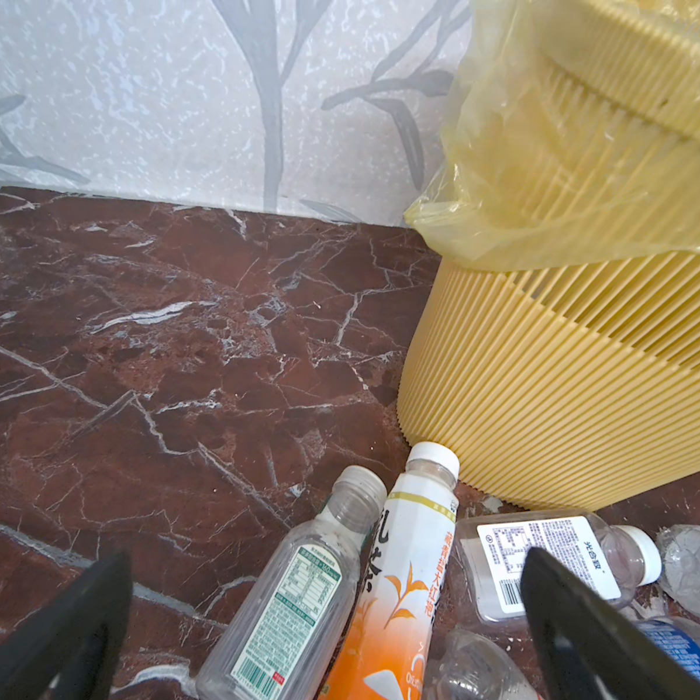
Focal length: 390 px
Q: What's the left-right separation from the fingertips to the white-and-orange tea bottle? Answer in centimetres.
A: 3.2 right
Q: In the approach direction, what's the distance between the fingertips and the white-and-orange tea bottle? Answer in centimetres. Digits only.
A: 6.1
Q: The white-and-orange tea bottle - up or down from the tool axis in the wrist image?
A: down
